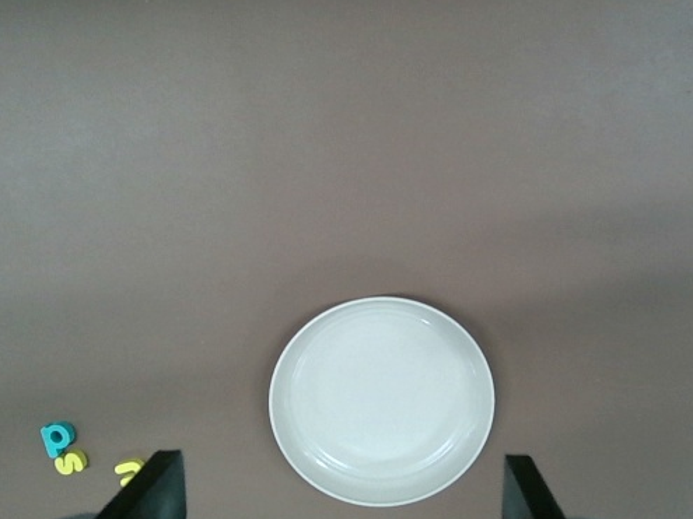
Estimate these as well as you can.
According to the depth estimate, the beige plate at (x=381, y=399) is 0.495 meters from the camera.
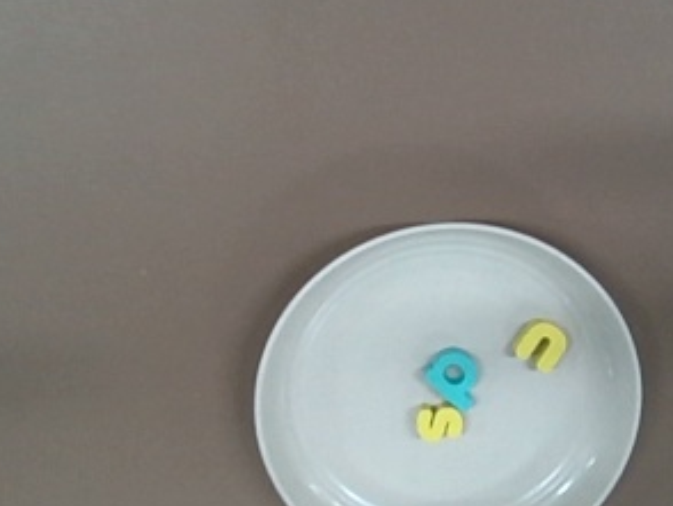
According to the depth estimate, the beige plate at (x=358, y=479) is 0.483 meters from the camera.
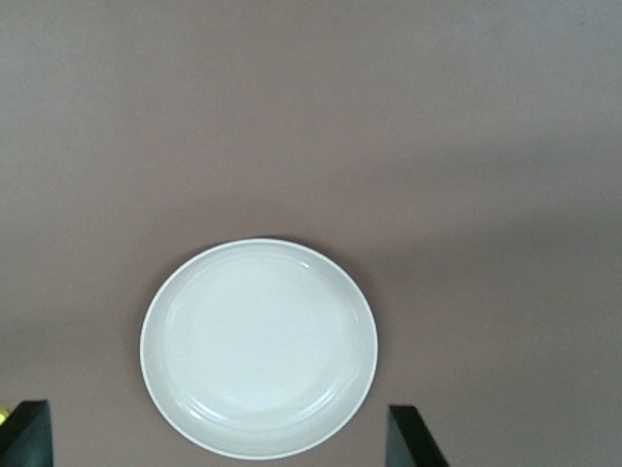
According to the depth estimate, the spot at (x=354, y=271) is 0.498 meters from the camera.
